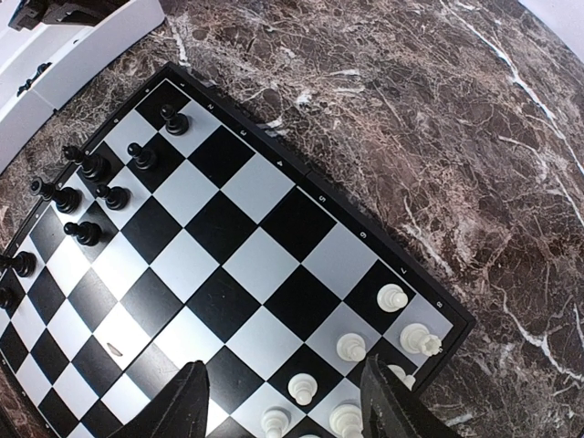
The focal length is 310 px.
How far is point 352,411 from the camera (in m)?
0.149

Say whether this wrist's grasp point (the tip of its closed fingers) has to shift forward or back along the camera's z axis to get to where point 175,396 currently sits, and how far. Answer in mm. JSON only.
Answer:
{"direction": "back", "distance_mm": 23}

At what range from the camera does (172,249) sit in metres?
0.177

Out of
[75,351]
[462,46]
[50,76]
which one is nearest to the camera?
[75,351]

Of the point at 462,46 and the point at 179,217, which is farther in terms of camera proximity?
the point at 462,46

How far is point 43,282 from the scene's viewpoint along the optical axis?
0.175m

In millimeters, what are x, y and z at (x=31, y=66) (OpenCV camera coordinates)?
(-262, -160, 225)

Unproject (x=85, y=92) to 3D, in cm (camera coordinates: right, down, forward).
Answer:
(-17.8, -11.4, 22.6)

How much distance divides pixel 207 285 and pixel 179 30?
221mm

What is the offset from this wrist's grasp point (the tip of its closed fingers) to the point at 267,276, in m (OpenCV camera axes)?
(-0.009, -0.020, 0.079)

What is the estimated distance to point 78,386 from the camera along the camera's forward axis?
0.160 meters

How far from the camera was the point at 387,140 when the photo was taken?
20.5 cm

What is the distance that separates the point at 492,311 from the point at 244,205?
0.183m

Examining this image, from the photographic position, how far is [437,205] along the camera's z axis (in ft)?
0.639

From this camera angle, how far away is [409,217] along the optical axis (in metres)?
0.194

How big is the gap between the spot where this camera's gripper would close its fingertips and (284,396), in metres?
0.080

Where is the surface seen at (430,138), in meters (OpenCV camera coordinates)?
(0.106, -0.059, 0.205)

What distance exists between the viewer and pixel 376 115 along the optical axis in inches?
8.24

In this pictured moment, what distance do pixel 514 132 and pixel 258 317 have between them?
0.800ft

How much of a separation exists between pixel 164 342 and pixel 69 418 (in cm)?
10.7

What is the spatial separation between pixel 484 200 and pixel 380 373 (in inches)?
6.79

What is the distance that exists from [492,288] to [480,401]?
3.25 inches

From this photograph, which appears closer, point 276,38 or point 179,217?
point 179,217

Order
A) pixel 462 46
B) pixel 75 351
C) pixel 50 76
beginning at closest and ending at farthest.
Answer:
pixel 75 351 < pixel 50 76 < pixel 462 46

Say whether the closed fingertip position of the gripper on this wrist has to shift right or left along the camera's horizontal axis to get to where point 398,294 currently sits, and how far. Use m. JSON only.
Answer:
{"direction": "right", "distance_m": 0.060}

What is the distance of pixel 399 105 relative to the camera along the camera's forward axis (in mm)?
211

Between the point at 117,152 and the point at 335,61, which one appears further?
the point at 335,61
